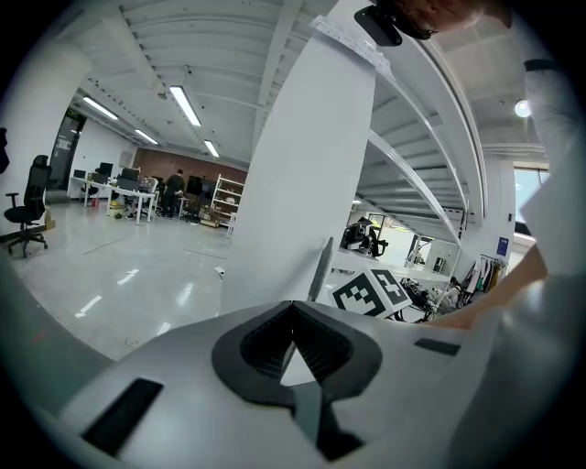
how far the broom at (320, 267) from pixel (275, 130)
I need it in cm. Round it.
26 centimeters

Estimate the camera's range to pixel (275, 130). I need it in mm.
197 millimeters

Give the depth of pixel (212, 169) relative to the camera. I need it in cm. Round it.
396 centimeters

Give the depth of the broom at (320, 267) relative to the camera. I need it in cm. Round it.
25 centimeters

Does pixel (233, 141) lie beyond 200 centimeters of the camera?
yes

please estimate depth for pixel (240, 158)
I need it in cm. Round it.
423 centimeters

